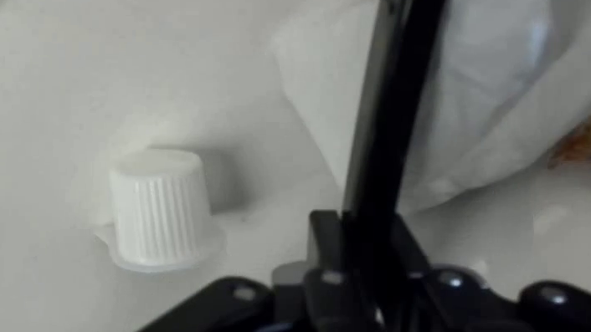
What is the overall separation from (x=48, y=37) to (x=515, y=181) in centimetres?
15.5

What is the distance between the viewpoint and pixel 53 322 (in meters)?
0.221

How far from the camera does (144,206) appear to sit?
17.1 cm

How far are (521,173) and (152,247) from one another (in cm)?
12.5

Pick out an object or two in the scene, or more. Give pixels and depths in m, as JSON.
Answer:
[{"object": "tongs-like spatula", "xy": [405, 54], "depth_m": 0.129}]

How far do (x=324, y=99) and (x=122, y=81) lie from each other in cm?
6.0

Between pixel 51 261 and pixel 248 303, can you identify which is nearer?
pixel 248 303

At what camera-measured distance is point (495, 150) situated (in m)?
0.180

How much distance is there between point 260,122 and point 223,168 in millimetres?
20

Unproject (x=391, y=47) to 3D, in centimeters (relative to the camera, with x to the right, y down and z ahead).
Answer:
(1.9, -2.4, 12.9)

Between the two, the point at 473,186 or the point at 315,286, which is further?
the point at 473,186

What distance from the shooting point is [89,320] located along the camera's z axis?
223 millimetres

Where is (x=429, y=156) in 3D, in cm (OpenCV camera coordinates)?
(3.7, -0.2, 17.7)

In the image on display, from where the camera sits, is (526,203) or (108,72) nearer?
(108,72)

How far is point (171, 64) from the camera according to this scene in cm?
17.7

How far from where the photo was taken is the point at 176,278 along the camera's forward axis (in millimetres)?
218

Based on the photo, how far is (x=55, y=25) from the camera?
0.168m

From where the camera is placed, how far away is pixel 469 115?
0.165 meters
